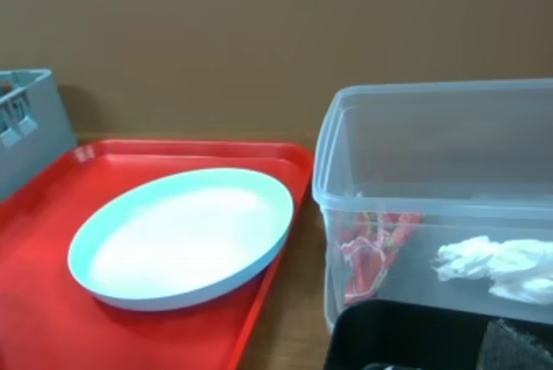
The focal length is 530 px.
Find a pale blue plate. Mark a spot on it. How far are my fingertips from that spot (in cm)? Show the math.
Where the fingertips would meet: pixel (222, 345), depth ≈ 9.5 cm
Pale blue plate: pixel (186, 235), depth ≈ 45.8 cm
Forward = object depth − fingertip depth = 45.8 − 9.5 = 36.3 cm
Right of the fingertips ≈ -3.1 cm
Down from the fingertips ≈ 3.9 cm
Total distance = √(forward² + right² + down²) = √(36.3² + (-3.1)² + 3.9²) = 36.6 cm
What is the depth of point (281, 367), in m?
0.32
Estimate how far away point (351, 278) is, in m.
0.33
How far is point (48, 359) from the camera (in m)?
0.35
